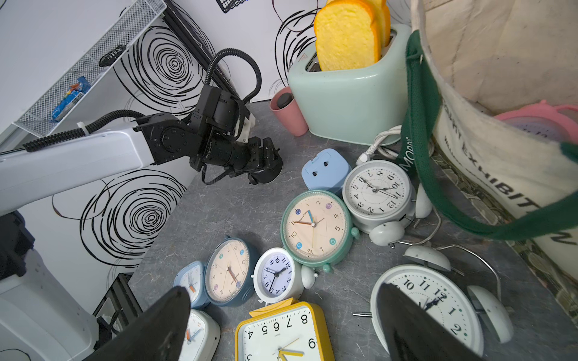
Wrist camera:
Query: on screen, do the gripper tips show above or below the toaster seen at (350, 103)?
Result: Below
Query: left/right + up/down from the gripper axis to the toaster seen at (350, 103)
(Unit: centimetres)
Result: Right: 11.4 cm, up: 4.2 cm
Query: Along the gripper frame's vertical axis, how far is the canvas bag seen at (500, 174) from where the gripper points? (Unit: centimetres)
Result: Up: 2.4 cm
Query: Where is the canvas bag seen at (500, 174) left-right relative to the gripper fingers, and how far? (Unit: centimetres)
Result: Right: 16.0 cm
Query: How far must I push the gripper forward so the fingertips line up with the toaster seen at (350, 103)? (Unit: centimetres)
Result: 30.9 cm
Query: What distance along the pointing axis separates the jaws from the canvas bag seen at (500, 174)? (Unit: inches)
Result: 2.9 in
